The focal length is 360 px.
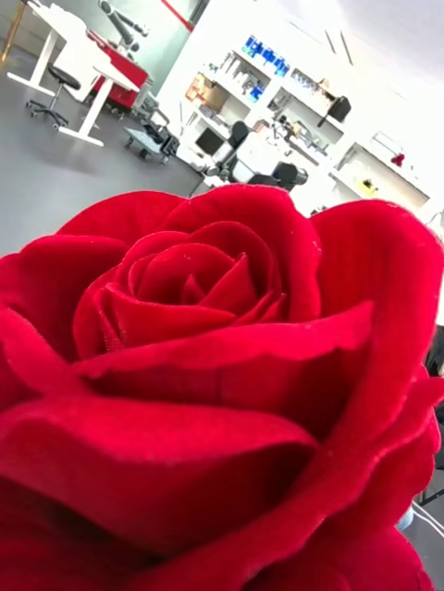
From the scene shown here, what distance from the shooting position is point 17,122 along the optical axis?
341.3cm

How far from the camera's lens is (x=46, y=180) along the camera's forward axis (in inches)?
116.54

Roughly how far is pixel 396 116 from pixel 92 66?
374.9cm

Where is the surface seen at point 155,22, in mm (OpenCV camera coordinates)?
(-884, -3777, 4942)

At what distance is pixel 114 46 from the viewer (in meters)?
4.753

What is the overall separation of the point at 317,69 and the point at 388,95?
1000 millimetres

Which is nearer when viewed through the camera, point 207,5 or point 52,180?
point 52,180

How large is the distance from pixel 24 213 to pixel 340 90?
4.355m

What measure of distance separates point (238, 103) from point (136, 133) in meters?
1.494

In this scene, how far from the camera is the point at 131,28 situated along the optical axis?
464.6 cm

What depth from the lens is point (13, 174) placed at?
8.955 ft

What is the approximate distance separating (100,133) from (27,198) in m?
2.412

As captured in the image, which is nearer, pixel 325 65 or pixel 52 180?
pixel 52 180

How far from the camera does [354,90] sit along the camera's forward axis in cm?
475.4

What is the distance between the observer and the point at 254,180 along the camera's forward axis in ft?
6.633

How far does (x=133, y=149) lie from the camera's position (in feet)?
16.248

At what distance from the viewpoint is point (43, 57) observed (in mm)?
4155

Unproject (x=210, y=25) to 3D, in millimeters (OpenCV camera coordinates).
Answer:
(-135, -3822, 5054)

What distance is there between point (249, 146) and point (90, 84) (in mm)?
2962

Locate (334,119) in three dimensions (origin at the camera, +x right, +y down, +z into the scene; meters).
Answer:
(1.555, -2.405, 4.900)

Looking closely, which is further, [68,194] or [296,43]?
[296,43]
